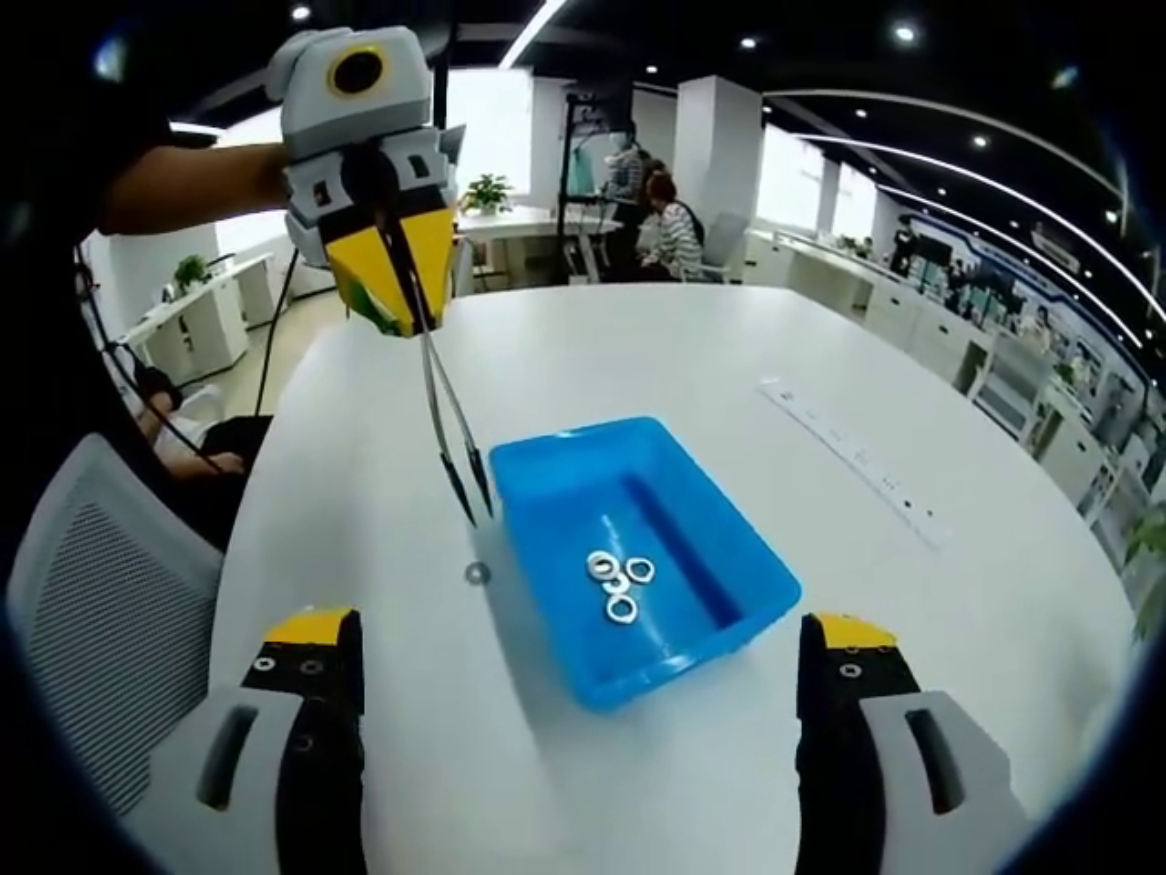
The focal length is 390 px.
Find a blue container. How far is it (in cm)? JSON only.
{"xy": [613, 487], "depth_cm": 28.7}
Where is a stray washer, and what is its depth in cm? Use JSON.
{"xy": [642, 569], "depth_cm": 23.2}
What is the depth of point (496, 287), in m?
2.973
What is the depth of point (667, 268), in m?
2.101
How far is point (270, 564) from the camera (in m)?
0.203
